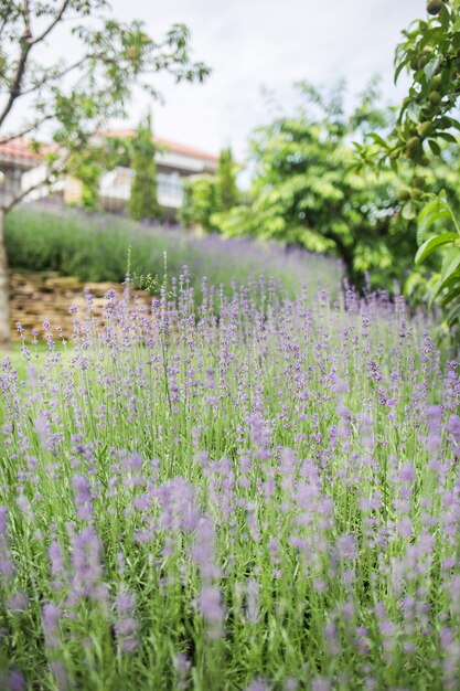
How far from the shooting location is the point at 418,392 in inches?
96.8

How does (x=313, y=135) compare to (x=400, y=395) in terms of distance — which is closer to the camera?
(x=400, y=395)

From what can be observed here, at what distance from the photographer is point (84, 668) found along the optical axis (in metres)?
1.36

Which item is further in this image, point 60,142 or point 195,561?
point 60,142

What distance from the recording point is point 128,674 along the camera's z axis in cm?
143

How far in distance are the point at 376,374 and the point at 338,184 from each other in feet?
30.6

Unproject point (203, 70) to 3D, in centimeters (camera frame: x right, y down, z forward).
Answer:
(-26, -270, 580)

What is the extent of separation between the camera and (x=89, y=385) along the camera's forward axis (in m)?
2.52

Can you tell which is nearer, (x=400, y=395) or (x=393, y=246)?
(x=400, y=395)

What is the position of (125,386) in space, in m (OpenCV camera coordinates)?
(-0.42, 0.17, 2.38)

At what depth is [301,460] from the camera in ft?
6.95

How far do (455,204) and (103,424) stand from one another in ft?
35.9

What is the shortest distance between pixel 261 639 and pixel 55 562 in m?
0.53

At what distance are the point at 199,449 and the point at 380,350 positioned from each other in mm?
1061

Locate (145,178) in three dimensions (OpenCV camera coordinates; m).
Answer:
(-2.69, -5.30, 18.72)

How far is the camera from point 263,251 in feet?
29.1

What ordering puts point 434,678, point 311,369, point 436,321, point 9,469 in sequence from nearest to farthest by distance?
point 434,678, point 9,469, point 311,369, point 436,321

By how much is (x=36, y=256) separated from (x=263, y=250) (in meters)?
3.37

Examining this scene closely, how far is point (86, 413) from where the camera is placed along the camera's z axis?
2451 mm

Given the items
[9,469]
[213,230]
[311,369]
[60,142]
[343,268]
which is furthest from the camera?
[213,230]

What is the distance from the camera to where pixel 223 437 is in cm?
253

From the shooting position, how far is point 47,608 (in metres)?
1.28

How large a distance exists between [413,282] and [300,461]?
2283mm
